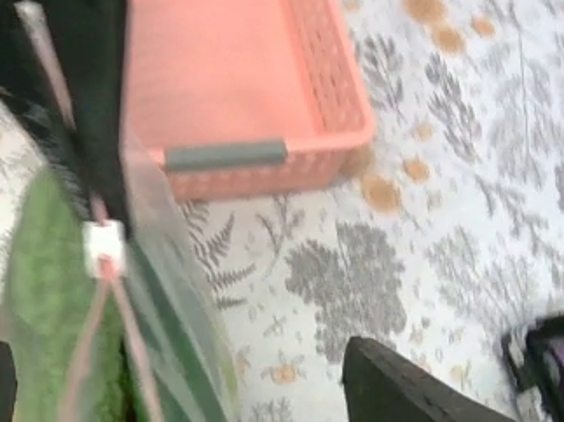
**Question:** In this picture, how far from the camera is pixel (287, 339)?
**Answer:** ~524 mm.

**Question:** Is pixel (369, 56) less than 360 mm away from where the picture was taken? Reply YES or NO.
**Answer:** NO.

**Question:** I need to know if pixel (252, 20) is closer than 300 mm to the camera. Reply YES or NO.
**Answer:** NO.

